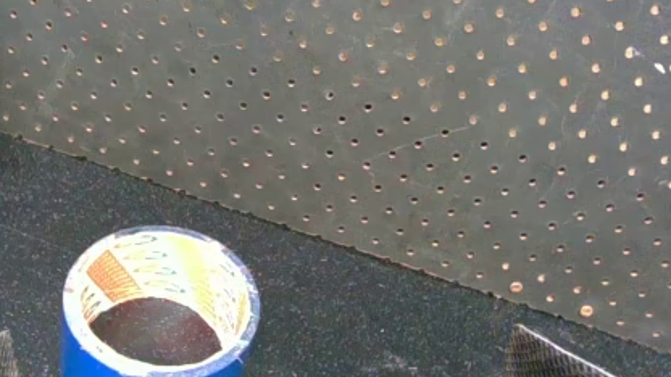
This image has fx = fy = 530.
**After going 10 cm forward, am I still short of the pegboard seen at column 463, row 87?**
Yes

**I need to center on the pegboard seen at column 463, row 87. Shift left or right?**
Right

